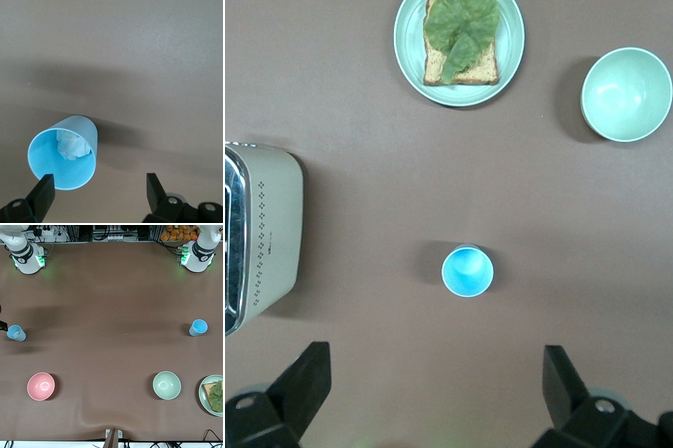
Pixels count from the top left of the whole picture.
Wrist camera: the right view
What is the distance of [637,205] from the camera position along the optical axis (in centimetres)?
60.5

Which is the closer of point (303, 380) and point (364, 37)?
point (303, 380)

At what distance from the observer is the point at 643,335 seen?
63.9 cm

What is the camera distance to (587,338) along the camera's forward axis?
643 mm

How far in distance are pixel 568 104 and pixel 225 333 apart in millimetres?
604

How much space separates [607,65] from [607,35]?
0.060 m

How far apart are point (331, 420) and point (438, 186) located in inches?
19.06

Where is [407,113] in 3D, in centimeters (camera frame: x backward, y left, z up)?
(-59.3, 6.7, 18.0)

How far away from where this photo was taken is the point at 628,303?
63.1 cm

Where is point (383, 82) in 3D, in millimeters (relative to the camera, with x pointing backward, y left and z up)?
(-586, 104, 228)

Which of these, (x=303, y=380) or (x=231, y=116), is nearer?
(x=303, y=380)

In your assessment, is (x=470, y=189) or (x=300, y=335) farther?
(x=300, y=335)

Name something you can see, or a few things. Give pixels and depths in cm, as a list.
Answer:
- toaster (225,239): 45.0 cm
- blue cup (468,271): 62.2 cm

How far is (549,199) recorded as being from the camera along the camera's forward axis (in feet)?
1.993

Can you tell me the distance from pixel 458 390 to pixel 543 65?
1.924 feet

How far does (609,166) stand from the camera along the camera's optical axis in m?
0.596

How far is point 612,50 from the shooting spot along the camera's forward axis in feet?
1.868

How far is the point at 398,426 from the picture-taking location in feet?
2.224
